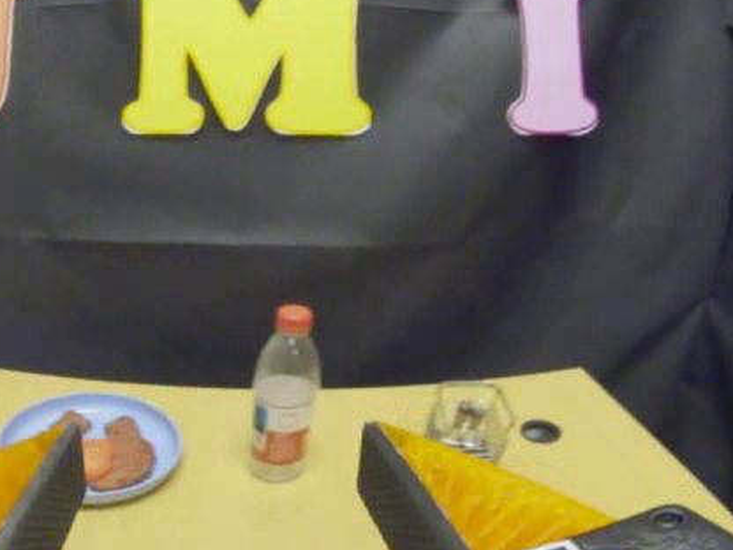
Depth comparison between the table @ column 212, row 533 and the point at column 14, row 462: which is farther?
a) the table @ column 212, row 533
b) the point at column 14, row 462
a) the table @ column 212, row 533
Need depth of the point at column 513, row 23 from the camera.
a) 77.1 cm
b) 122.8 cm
a) 77.1 cm
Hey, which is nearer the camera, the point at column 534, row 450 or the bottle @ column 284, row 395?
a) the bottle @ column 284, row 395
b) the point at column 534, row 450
a) the bottle @ column 284, row 395
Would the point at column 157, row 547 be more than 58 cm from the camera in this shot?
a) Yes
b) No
b) No
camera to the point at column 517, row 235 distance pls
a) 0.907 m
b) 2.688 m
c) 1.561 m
a) 0.907 m
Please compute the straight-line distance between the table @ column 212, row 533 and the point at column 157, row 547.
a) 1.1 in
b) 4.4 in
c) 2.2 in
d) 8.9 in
c) 2.2 in
